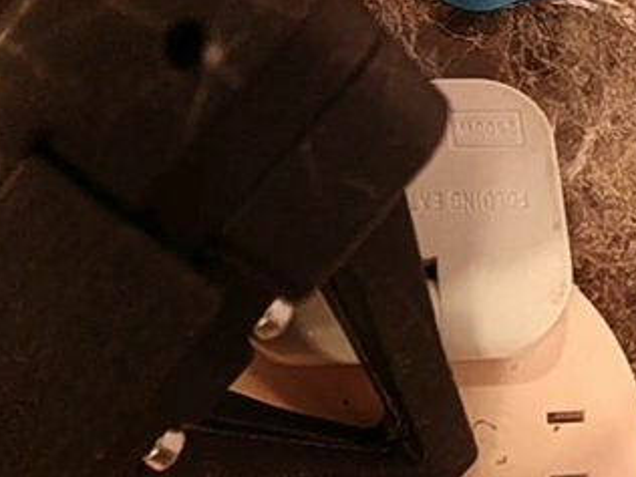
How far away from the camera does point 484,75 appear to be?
0.625ft

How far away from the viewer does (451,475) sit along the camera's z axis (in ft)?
0.383

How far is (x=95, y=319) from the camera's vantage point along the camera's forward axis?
0.135ft

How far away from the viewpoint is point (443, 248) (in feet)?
0.409

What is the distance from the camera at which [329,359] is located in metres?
0.127

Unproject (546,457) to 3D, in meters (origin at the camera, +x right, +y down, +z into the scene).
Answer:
(0.044, 0.042, 0.123)

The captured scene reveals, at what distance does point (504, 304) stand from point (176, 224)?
89 millimetres

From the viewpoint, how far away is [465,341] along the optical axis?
120 millimetres

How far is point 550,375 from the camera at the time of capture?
0.424ft

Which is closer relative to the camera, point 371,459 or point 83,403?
point 83,403

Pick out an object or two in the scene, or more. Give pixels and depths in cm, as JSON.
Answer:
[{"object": "round socket", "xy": [564, 443], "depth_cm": 12.4}]

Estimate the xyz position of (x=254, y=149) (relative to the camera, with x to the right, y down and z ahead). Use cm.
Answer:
(-0.4, -0.5, 4.2)

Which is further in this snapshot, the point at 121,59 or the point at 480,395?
the point at 480,395

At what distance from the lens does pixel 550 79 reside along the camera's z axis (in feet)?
0.617

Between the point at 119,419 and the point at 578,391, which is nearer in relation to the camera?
the point at 119,419

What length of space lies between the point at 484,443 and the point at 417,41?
122 mm

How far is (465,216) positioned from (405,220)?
49 mm
